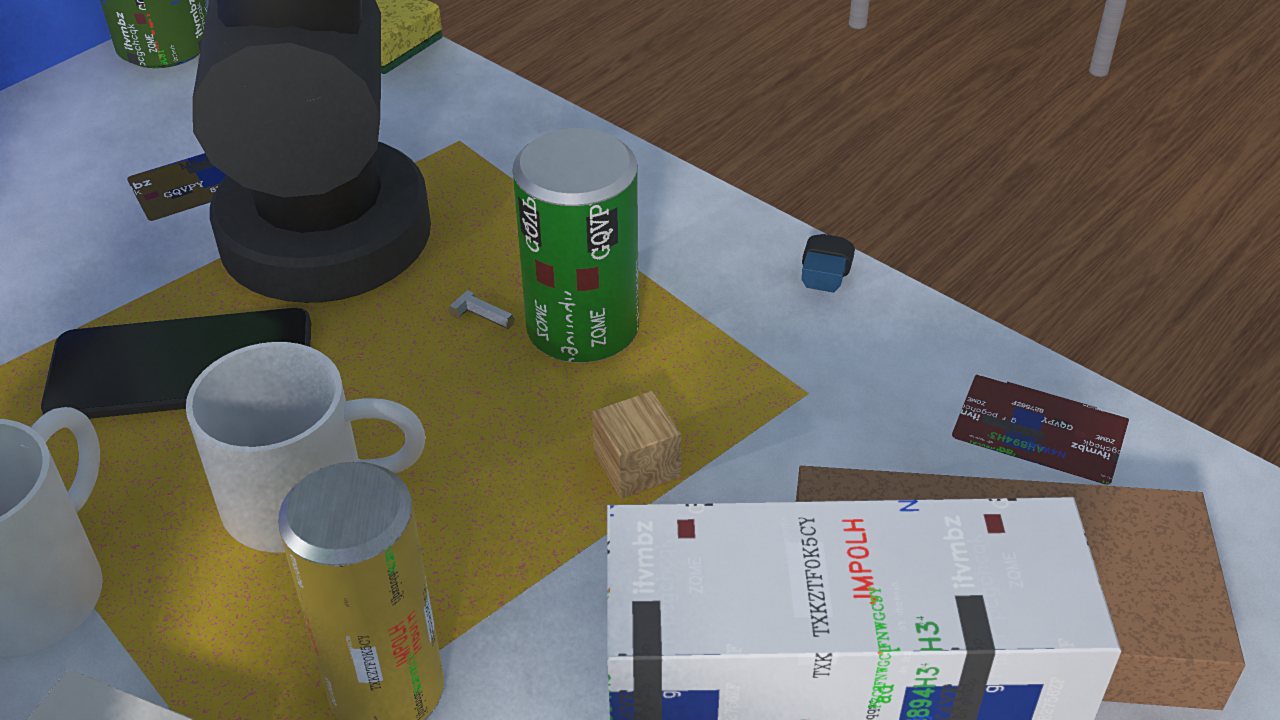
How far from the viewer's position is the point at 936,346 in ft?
2.70

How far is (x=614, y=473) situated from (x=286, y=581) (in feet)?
0.57

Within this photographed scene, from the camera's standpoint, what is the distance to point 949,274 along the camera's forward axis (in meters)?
1.84

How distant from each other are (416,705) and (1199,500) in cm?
38.5

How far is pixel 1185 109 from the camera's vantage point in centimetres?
210.2

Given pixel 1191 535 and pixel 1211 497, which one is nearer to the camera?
pixel 1191 535

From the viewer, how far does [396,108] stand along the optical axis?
100.2cm

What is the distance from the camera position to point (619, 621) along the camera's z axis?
0.45m

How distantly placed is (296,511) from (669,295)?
1.133 feet

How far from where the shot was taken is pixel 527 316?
2.664 feet

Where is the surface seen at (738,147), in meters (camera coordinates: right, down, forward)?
(0.141, -0.305, 2.042)

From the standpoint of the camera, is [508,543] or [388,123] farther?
[388,123]

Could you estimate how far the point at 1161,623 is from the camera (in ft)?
2.10

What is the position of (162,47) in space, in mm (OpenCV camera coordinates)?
(-344, -225, 1024)

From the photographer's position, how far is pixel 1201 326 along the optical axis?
1.76 meters

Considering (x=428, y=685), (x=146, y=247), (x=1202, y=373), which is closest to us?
(x=428, y=685)

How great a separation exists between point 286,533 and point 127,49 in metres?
0.60
